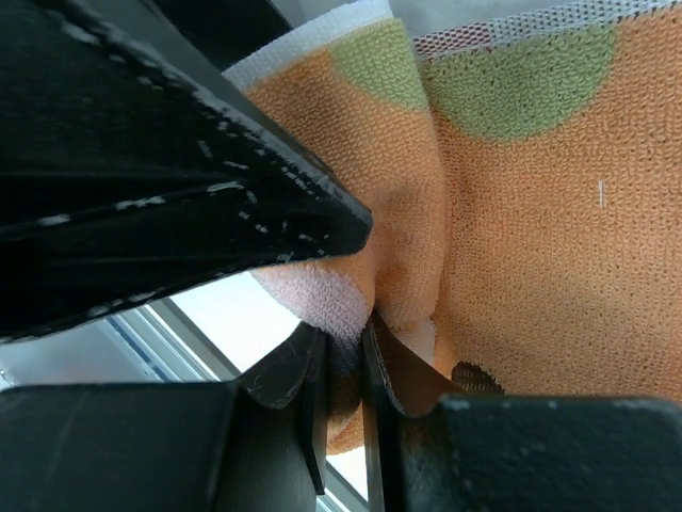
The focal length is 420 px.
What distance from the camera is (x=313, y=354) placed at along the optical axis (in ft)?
0.32

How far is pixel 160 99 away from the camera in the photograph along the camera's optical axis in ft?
0.19

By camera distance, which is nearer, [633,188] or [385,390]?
[385,390]

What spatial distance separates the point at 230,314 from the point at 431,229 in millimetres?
165

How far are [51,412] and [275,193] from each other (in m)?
0.05

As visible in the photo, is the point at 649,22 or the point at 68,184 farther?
the point at 649,22

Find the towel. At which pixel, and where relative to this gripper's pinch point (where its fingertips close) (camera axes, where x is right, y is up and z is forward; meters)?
(533, 213), offset (0.051, 0.031, -0.037)

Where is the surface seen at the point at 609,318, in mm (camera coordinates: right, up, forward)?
(69, -15, 110)

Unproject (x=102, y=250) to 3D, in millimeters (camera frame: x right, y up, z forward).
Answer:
(-44, 2, 74)

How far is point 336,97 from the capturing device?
0.10 metres

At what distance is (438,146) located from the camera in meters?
0.12

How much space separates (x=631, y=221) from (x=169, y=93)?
0.340ft

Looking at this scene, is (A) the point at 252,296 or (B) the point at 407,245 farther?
(A) the point at 252,296

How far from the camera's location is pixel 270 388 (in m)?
0.08

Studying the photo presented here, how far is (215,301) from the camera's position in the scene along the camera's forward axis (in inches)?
9.93

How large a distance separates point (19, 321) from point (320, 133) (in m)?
0.07

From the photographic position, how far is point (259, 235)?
8.4 centimetres

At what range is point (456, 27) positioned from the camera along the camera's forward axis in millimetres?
118
